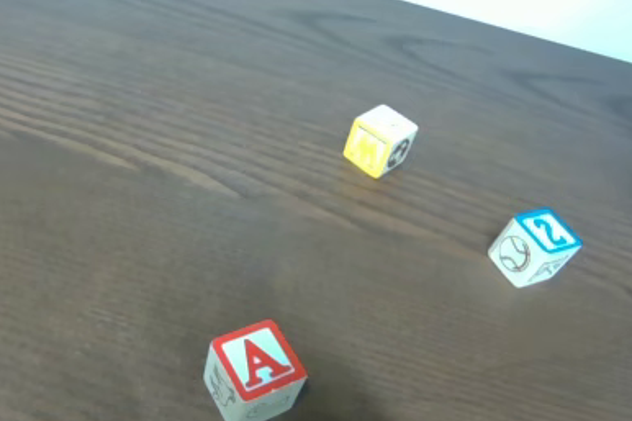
width of the block @ (254, 374) ... 1.5 in
the block @ (254, 374) observed depth ... 8.1 in
